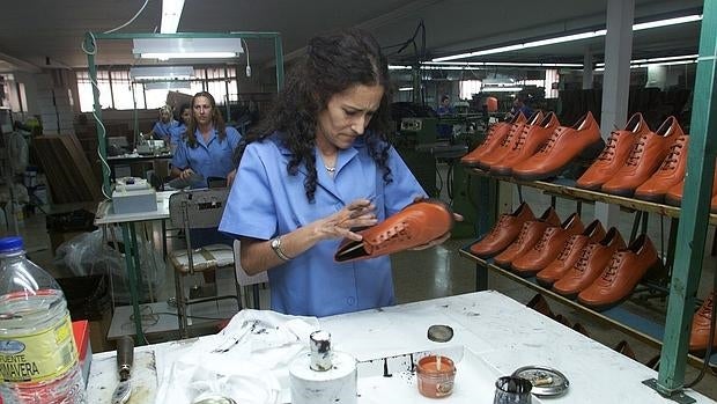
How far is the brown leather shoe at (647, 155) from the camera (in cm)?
187.8
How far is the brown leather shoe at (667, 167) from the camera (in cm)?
176.6
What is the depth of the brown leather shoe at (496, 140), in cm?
250.4
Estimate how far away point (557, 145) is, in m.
2.145
